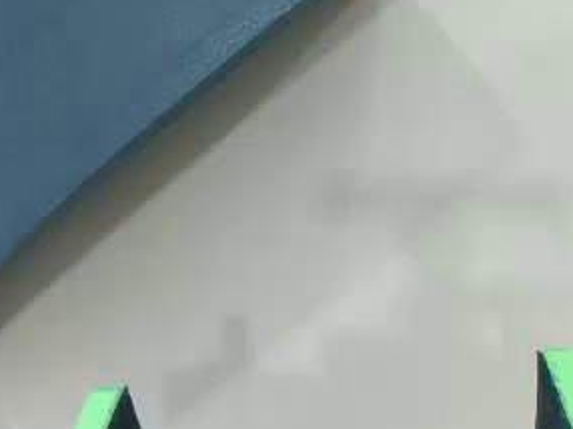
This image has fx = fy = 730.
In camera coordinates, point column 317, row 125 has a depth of 25 cm.
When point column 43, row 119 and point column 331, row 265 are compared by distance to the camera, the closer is point column 43, row 119.
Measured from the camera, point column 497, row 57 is 24 cm away.
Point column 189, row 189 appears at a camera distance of 26 cm.
